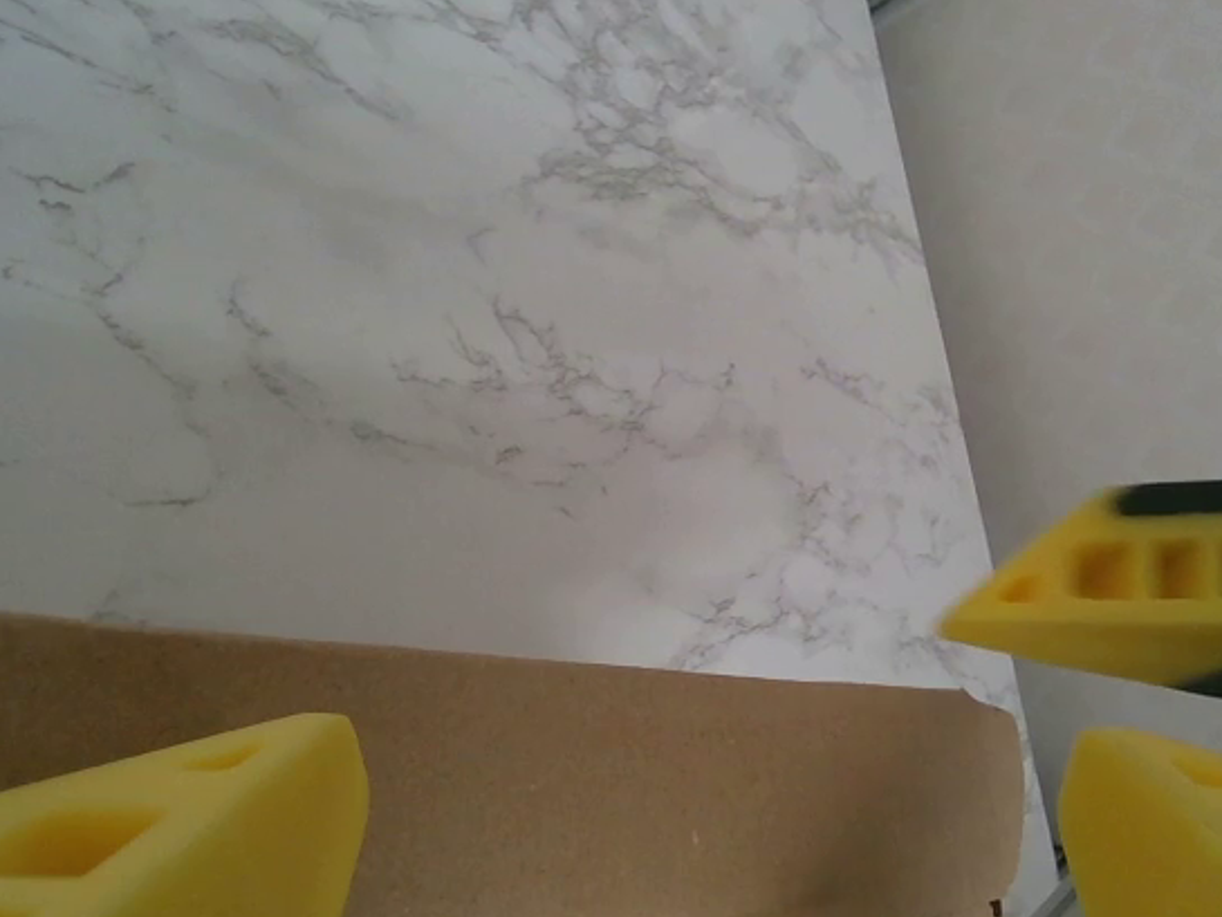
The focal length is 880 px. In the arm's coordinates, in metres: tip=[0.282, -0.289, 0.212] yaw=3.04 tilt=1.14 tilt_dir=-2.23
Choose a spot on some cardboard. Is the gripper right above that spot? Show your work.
Cardboard: pixel (611, 850)
Where the gripper would land: (495, 777)
Gap right in the picture ~ 0.021 m
Gap up in the picture ~ -0.009 m
Picture right, in the arm's axes = (cos(yaw), sin(yaw)) = (cos(3.04), sin(3.04)) = (-0.995, 0.101)
Picture up, in the arm's axes = (-sin(yaw), cos(yaw)) = (-0.101, -0.995)
Move = gap right * picture right + gap up * picture up = 0.021 * (-0.995, 0.101) + (-0.009) * (-0.101, -0.995) = (-0.020, 0.011) m
Target = tip + move = (0.282, -0.289) + (-0.020, 0.011) = (0.262, -0.278) m
Distance to move = sqrt((-0.020)**2 + 0.011**2) = 0.023 m
Lined up (within 0.02 m)? 0.023 >= 0.02, so no
